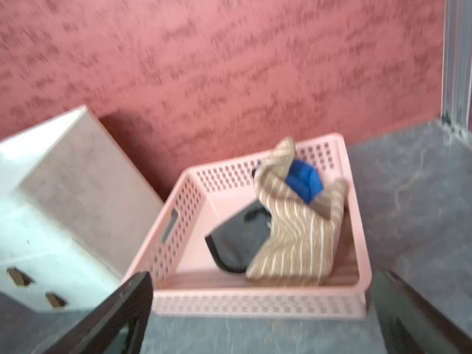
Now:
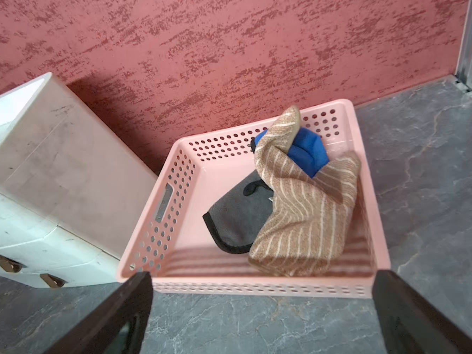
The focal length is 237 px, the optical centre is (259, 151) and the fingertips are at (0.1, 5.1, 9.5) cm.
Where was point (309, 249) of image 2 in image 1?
[300, 266]
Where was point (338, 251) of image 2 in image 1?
[328, 269]
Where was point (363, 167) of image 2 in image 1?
[350, 191]
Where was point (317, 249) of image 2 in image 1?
[308, 266]
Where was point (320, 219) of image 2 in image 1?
[310, 235]
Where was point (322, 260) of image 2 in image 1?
[313, 277]
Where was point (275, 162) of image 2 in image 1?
[273, 186]
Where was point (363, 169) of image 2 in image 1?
[351, 193]
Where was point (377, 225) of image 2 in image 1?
[362, 242]
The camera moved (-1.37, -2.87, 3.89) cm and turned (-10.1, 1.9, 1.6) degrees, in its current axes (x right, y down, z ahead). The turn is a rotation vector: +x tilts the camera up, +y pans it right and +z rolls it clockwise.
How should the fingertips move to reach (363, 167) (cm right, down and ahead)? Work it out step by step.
Match in image 1: (350, 191)
Lens distortion: small
Corrected for the turn = (350, 191) rotated by (10.1, -1.9, -1.6) degrees = (340, 146)
Disparity in x = 340 − 363 = -23 px
Pixels from centre = 340 − 259 = 81 px
Depth = (focal length × move right − pixels from centre × move ahead) / disparity = (237 × (-1.37) − 81 × 3.89) / (-23) = (-324.69 − 315.09) / (-23) = -639.78 / (-23) = 27.8 cm
Right of the camera ≈ 12.2 cm
Down from the camera ≈ 1.7 cm
From the fingertips = (right, down, depth) − fingertips = (12.2, 1.7, 27.8) − (0.1, 5.1, 9.5) = (12.1, -3.4, 18.3) cm
If I closed now, would that point be between the fingertips? no
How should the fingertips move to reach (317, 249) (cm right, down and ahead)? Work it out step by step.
Match in image 1: (308, 266)
Lens distortion: small
Corrected for the turn = (308, 266) rotated by (10.1, -1.9, -1.6) degrees = (299, 216)
Disparity in y = 216 − 249 = -33 px
Pixels from centre = 216 − 151 = 65 px
Depth = (focal length × move down − pixels from centre × move ahead) / disparity = (237 × (-2.87) − 65 × 3.89) / (-33) = (-680.19 − 252.85) / (-33) = -933.04 / (-33) = 28.3 cm
Right of the camera ≈ 6.9 cm
Down from the camera ≈ 10.9 cm
From the fingertips = (right, down, depth) − fingertips = (6.9, 10.9, 28.3) − (0.1, 5.1, 9.5) = (6.8, 5.8, 18.8) cm
If I closed now, would that point be between the fingertips? no
